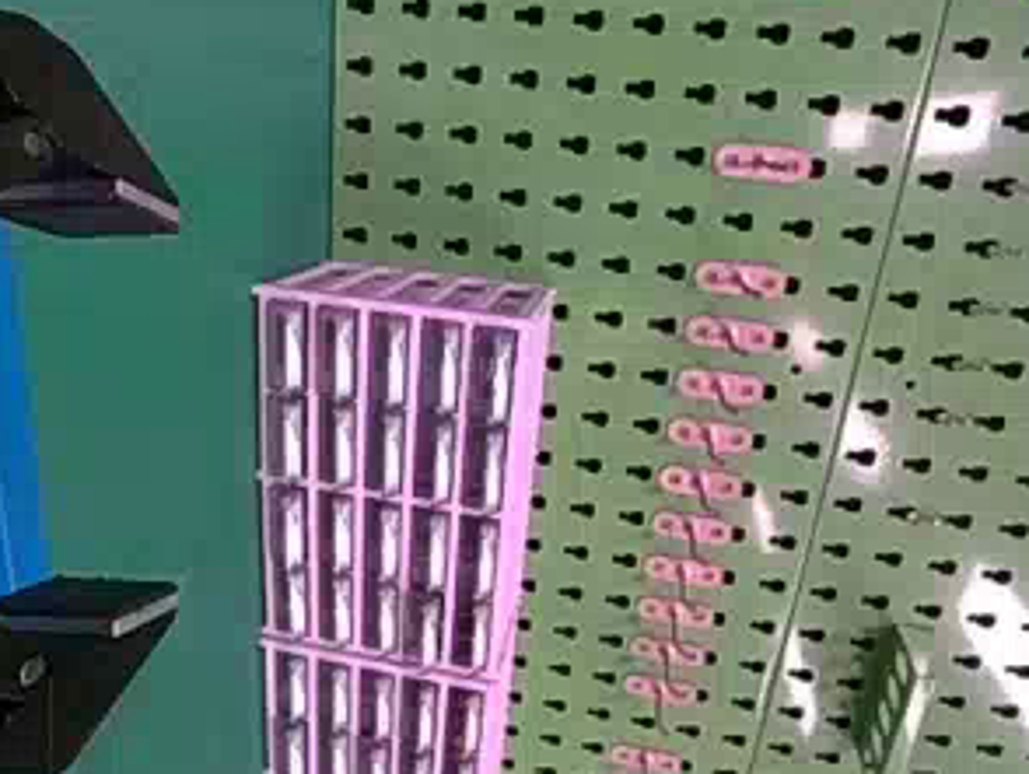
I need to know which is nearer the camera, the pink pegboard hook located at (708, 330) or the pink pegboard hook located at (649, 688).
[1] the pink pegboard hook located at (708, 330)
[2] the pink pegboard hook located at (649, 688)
1
